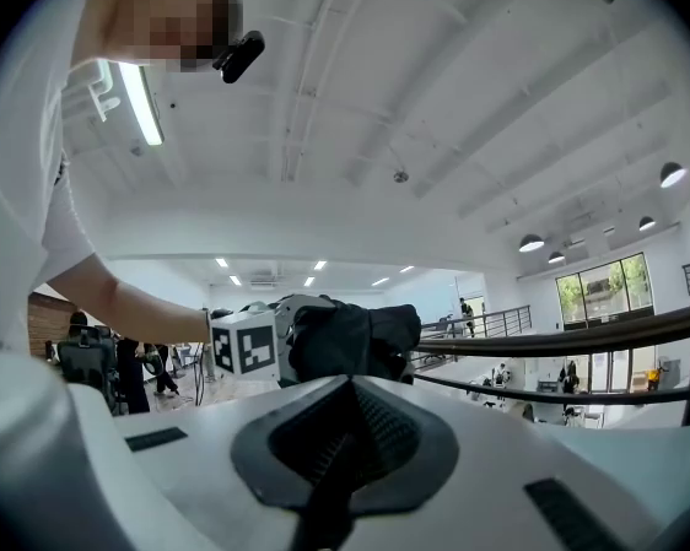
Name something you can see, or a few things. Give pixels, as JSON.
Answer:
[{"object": "clothing", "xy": [355, 340]}]

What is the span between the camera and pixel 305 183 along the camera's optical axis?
284.3 cm

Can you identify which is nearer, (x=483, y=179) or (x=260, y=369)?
(x=260, y=369)

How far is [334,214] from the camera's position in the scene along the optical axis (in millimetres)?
2938

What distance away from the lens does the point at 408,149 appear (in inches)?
97.80

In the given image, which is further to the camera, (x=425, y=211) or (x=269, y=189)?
(x=425, y=211)

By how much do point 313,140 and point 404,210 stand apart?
2.146m

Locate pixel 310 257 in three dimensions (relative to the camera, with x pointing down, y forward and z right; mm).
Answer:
(-264, 2645, -504)

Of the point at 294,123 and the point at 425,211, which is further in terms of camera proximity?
the point at 425,211

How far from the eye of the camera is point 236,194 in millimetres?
2421

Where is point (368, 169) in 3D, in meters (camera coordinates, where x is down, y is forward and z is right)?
(-1.666, 2.692, 0.360)

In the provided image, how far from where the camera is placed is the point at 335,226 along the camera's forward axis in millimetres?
2905

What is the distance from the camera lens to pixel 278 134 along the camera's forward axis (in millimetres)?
1861

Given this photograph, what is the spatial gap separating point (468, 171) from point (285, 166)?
318.4 centimetres

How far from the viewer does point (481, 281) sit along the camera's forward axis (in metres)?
4.261

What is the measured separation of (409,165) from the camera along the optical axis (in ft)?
9.214

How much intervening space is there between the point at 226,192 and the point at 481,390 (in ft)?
11.271

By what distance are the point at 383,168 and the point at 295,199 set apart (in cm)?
155.3
